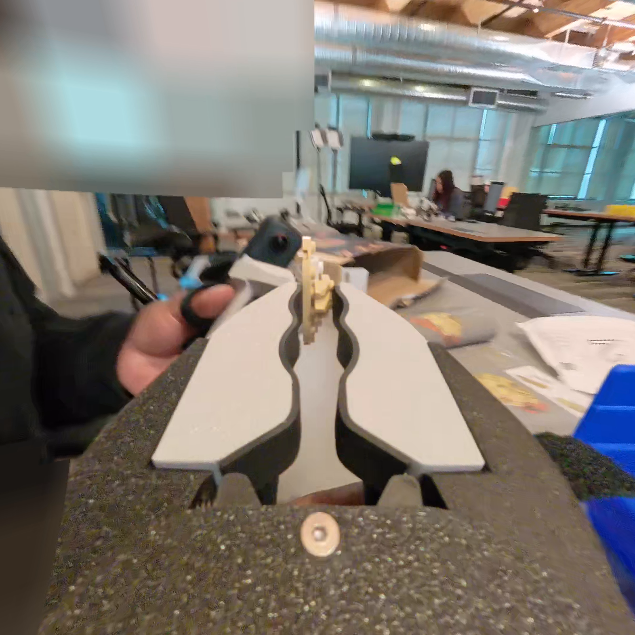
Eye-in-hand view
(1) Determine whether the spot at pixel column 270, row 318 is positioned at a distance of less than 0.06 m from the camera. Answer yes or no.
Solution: No.
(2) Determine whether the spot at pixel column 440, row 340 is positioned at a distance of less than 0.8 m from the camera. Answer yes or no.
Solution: Yes.
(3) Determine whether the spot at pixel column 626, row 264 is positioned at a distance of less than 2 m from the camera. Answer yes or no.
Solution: No.
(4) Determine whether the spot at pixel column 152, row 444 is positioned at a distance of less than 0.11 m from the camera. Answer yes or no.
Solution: Yes.
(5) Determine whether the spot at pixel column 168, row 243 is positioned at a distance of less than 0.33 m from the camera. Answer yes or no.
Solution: No.
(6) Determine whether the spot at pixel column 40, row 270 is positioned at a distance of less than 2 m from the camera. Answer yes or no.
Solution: No.
